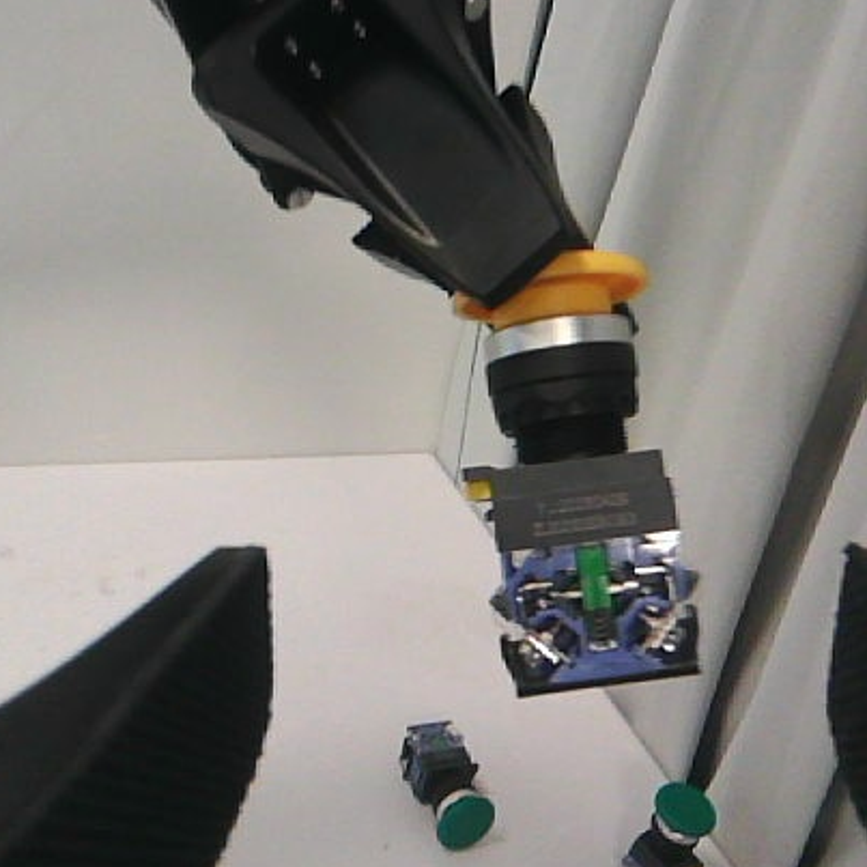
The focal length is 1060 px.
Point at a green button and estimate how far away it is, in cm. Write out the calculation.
Pixel: (685, 812)
Endpoints: (657, 800), (716, 819)
Apparent size = √((716 - 657)² + (819 - 800)²) = 62 px
Real size ≈ 3.8 cm
Distance = focal length × real size / apparent size = 1060 × 3.8 / 62 = 65.0 cm
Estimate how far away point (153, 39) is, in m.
0.759
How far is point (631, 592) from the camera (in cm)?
18.0
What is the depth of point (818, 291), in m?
0.628
